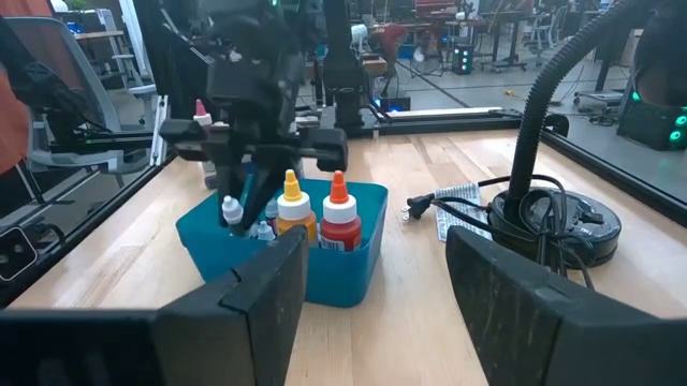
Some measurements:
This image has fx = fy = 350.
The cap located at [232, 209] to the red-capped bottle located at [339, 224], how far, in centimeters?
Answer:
about 9.5 centimeters
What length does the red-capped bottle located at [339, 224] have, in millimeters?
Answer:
about 61 millimeters
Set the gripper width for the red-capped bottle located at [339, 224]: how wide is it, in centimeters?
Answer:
about 2.5 centimeters
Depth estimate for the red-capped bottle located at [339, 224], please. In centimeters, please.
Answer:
about 27.1 centimeters
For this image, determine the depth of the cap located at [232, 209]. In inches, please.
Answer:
about 11.6 inches
